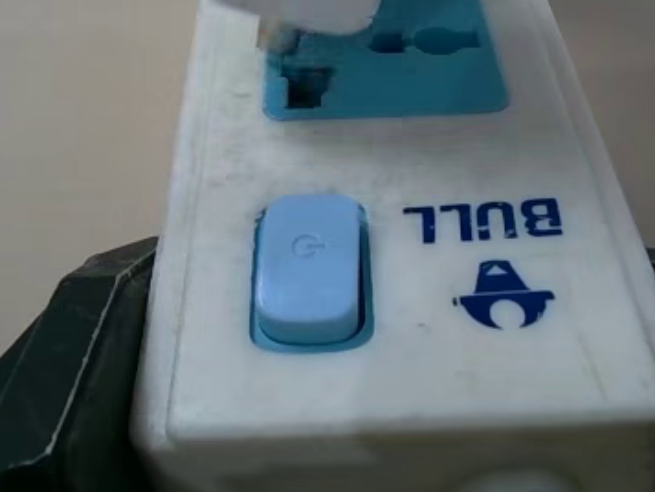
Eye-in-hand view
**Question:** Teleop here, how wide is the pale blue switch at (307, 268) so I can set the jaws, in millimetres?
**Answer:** 12 millimetres.

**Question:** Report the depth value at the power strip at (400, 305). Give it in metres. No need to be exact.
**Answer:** 0.07 metres.

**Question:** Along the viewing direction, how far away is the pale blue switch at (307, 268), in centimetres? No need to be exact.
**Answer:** 7 centimetres.

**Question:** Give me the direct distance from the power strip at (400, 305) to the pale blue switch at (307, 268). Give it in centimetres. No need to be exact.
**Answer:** 1 centimetre.

